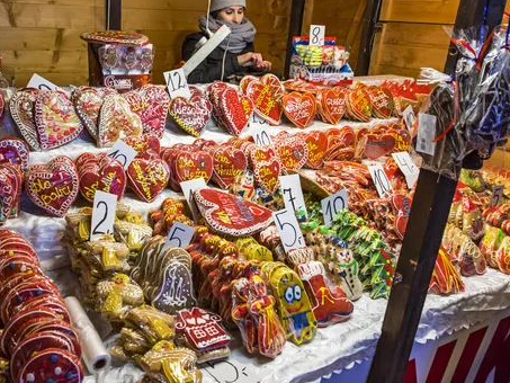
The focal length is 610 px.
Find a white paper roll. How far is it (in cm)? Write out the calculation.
Pixel: (88, 338)
Opposite edges: (70, 297), (101, 370)
Span in pixels = sqrt((101 - 70)^2 + (370 - 297)^2) = 79 px
True span ≈ 16.0 cm
Depth = focal length * true span / span in pixels = 610 * 16.0 / 79 = 123.5 cm
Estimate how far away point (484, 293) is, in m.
1.711
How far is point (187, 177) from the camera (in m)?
1.819
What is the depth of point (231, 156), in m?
1.873
